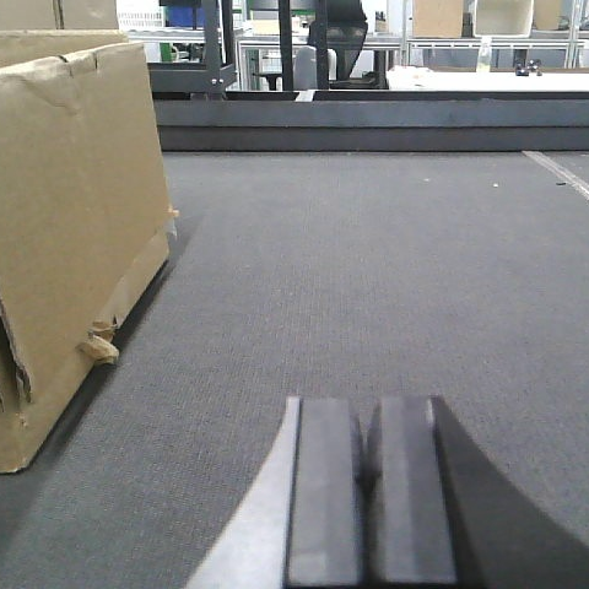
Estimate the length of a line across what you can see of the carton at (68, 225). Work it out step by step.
Physical span ≈ 20.2 cm
Edges: (68, 54), (68, 401)
Span in pixels = 401 − 54 = 347 px
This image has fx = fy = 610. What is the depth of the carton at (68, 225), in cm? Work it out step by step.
Distance = focal length × physical span ÷ span in pixels = 610 × 20.2 ÷ 347 = 35.5 cm
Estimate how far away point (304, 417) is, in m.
0.100
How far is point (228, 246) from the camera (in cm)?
59.4
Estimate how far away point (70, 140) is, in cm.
35.2
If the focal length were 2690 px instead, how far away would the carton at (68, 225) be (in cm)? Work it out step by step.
Distance = focal length × physical span ÷ span in pixels = 2690 × 20.2 ÷ 347 = 156.6 cm
